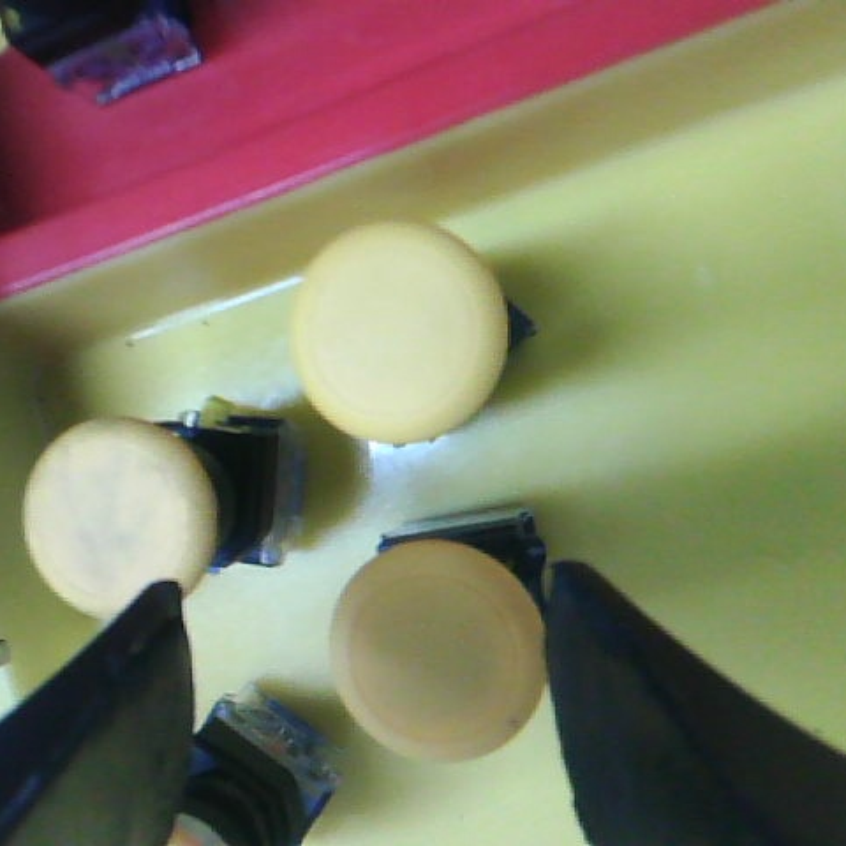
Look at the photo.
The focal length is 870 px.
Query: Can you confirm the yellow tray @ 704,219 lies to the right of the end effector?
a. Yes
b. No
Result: a
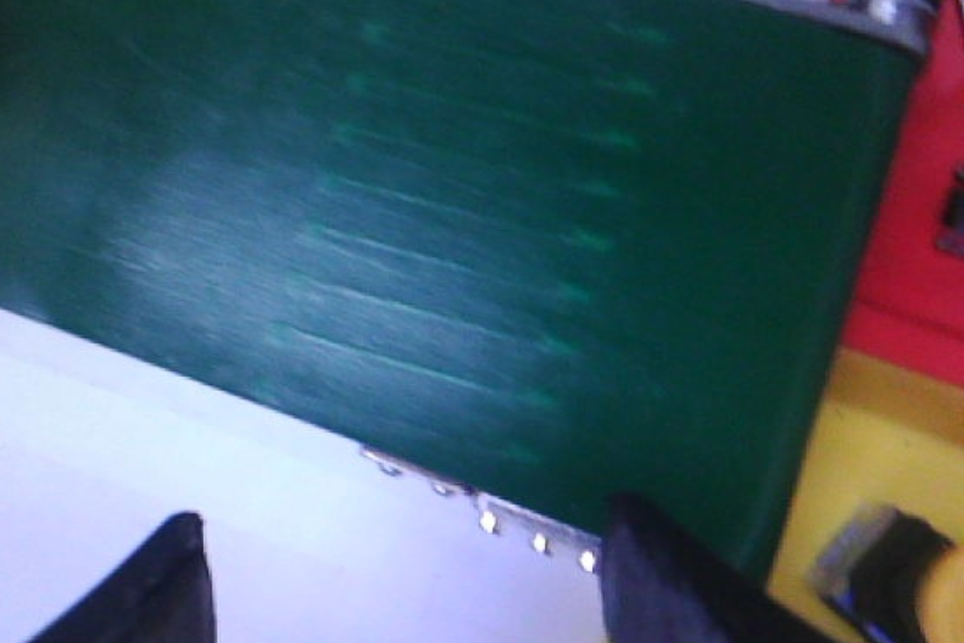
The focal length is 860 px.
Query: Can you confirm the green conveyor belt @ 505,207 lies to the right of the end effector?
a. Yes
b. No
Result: a
